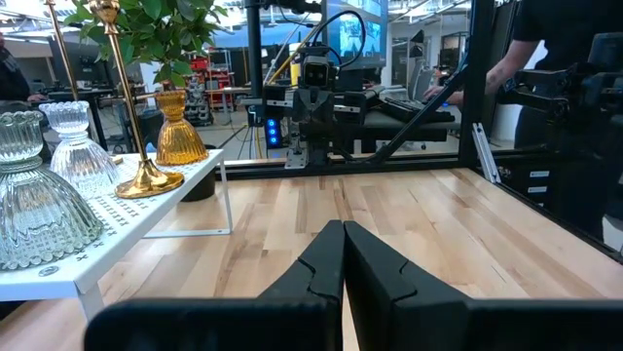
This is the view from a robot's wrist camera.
<question>Checking: how far is pixel (470,72) from my camera right now? No need to be exact.</question>
<answer>approx. 718 mm</answer>
<question>hey which is further back, pixel (392,331) or pixel (141,47)</question>
<answer>pixel (141,47)</answer>
<question>Estimate the distance from the camera to pixel (161,46). No need to be exact.</question>
<answer>approx. 550 mm</answer>
